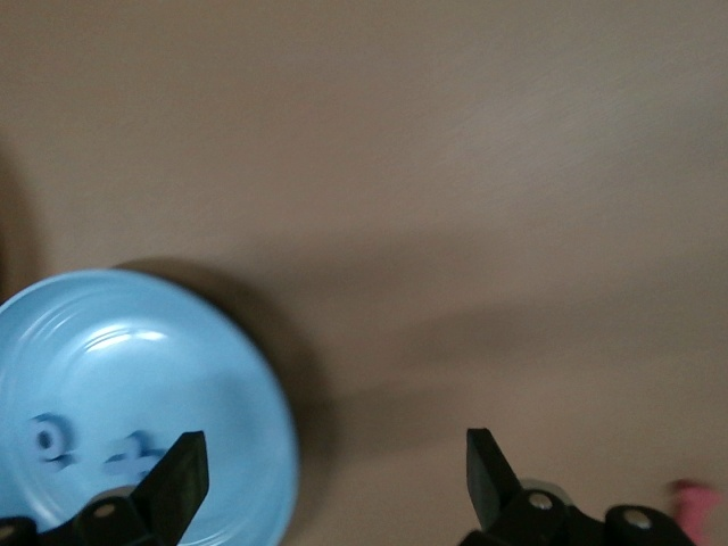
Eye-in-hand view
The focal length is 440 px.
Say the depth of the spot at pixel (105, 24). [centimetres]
21.9 cm
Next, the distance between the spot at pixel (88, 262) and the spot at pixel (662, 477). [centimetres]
32.2 cm
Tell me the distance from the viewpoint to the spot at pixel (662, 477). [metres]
0.218 m
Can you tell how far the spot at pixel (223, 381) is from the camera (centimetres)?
23.3 cm
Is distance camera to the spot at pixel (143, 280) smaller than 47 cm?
yes
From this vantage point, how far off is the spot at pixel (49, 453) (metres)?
0.247 m
